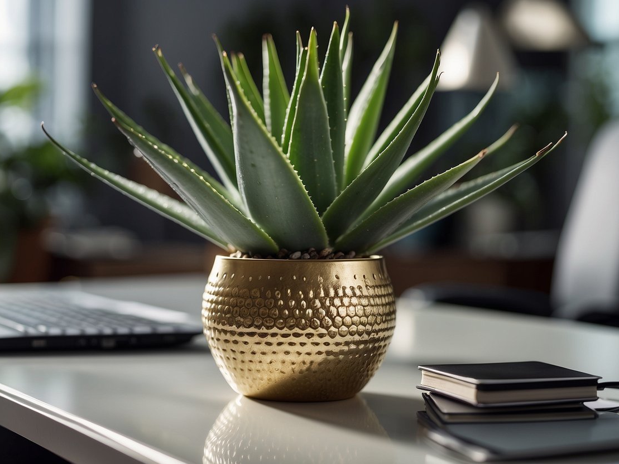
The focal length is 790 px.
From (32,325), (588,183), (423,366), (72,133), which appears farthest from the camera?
(72,133)

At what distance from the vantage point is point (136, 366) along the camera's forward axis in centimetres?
76

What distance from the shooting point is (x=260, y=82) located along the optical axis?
5.22 m

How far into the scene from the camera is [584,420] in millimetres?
486

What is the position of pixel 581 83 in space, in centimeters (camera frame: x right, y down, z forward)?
(199, -108, 574)

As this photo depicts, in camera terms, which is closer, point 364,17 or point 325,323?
point 325,323

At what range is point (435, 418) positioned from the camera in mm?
494

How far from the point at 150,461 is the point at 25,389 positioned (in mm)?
217

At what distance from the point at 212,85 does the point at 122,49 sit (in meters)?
0.76

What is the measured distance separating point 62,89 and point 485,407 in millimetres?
5889

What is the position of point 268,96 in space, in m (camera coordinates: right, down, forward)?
(-0.03, -0.11, 0.63)

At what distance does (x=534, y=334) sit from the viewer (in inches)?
40.3

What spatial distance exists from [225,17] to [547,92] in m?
2.59

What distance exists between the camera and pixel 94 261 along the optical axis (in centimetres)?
376

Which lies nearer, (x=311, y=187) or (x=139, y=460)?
(x=139, y=460)

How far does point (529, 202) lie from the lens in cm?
542

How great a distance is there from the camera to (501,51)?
3.26 metres

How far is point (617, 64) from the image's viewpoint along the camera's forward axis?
5.80 metres

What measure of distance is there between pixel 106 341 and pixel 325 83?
0.40 meters

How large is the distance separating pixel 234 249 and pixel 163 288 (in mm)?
930

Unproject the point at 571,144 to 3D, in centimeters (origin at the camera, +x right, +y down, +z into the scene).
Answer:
(193, -64, 579)

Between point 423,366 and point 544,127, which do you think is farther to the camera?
point 544,127

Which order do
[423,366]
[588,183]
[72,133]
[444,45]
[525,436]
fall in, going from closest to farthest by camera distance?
[525,436] → [423,366] → [588,183] → [444,45] → [72,133]
